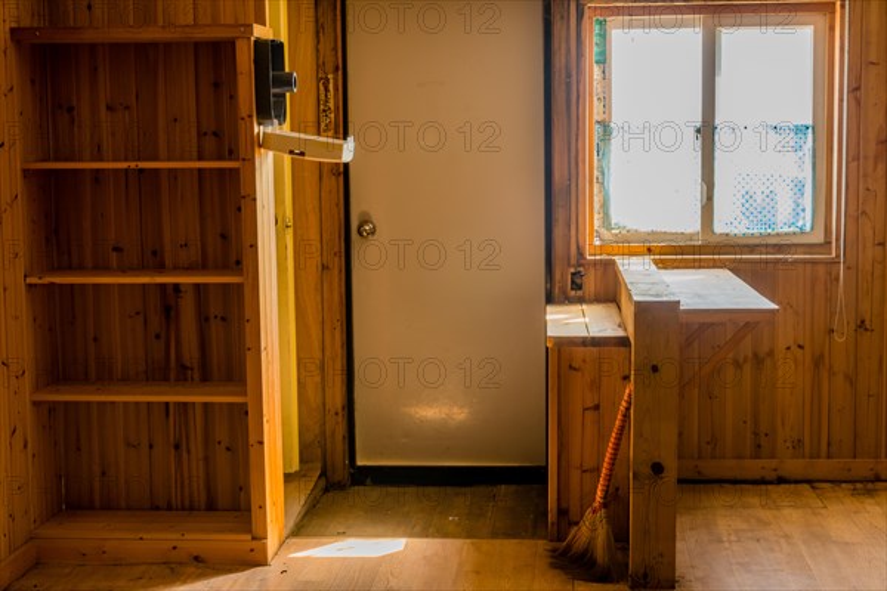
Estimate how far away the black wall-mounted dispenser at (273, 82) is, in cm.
372.3
